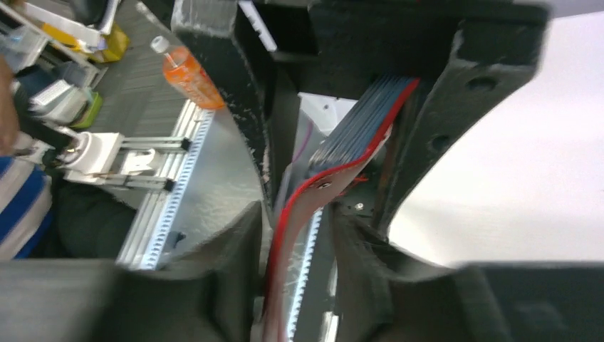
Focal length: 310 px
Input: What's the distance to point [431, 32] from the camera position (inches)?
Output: ~3.4 in
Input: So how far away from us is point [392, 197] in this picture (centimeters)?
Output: ~13.8 cm
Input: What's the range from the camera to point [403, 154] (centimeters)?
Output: ~12.2 cm
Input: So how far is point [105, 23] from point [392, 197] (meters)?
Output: ~0.465 m
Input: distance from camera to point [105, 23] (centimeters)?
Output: ~41.5 cm
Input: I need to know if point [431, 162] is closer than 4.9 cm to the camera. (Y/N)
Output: N
